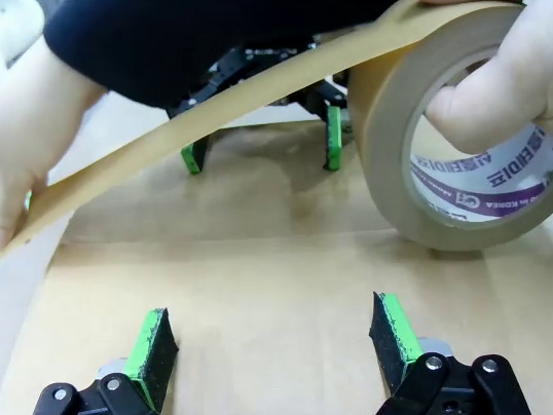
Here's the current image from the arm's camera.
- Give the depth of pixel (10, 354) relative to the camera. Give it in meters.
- 0.253 m
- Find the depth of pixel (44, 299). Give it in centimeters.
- 29.2 cm
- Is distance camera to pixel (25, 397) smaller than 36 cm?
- yes
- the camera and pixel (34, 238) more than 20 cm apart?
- yes
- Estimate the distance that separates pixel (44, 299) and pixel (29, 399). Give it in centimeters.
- 10.0 cm
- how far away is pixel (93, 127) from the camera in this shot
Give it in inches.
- 21.5 in
